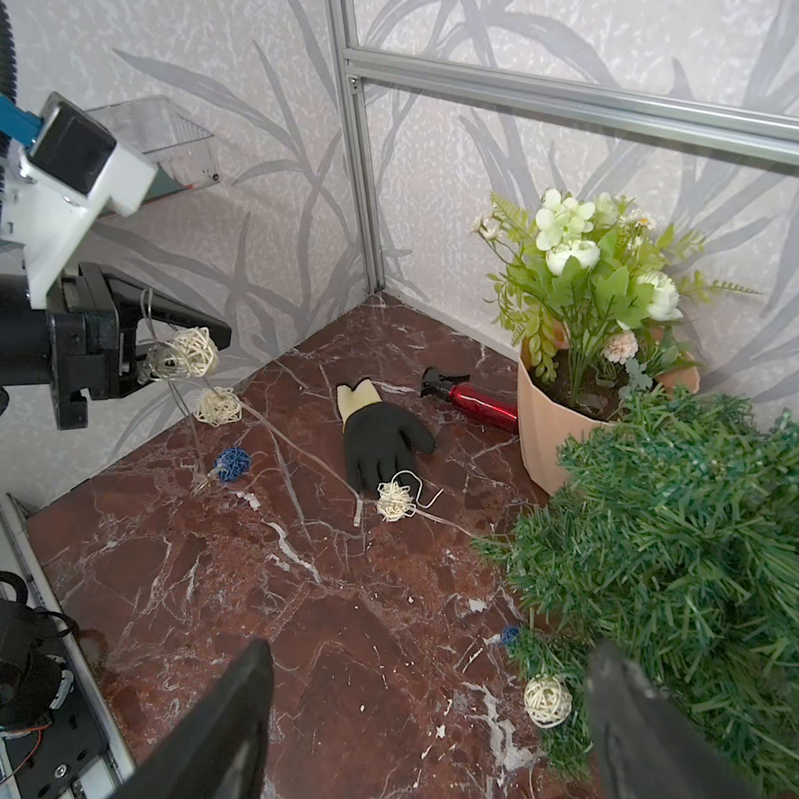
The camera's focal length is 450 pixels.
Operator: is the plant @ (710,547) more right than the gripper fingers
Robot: Yes
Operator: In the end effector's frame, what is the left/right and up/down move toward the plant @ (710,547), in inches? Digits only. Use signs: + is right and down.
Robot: 6.2, 3.6
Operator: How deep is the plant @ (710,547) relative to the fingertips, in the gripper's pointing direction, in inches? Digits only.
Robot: 5.1
